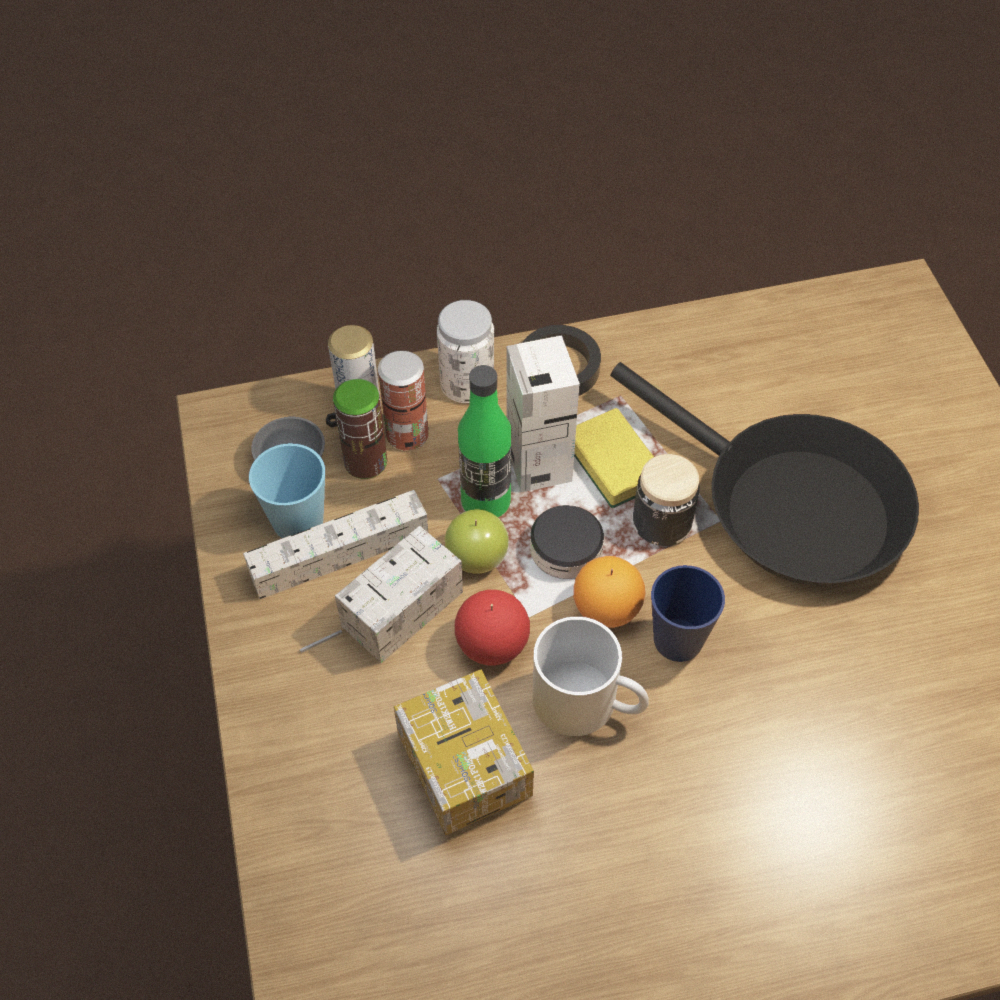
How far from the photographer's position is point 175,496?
102.85 inches

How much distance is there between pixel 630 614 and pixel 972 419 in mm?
546

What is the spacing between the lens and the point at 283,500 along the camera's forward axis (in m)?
1.563

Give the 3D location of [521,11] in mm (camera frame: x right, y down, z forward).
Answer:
(58, -1311, 3508)

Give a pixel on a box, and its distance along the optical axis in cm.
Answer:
[541, 412], 146.2 cm

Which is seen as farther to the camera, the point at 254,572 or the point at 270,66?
the point at 270,66

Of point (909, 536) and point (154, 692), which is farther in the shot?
point (154, 692)

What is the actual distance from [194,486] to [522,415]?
425 mm

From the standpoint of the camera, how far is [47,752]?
2302 mm

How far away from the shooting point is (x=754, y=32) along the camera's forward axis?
345.3 cm

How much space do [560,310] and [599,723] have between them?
1637mm

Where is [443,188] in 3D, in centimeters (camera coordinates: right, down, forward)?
(-13.5, -74.3, 311.7)

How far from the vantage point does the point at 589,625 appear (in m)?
1.375

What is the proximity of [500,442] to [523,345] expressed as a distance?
115mm

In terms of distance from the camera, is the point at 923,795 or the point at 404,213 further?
the point at 404,213

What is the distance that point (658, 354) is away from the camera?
170.6 cm

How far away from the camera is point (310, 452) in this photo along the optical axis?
4.926 feet

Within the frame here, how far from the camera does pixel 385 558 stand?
1447 mm

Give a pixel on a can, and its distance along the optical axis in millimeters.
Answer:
(360,428), 1508 millimeters
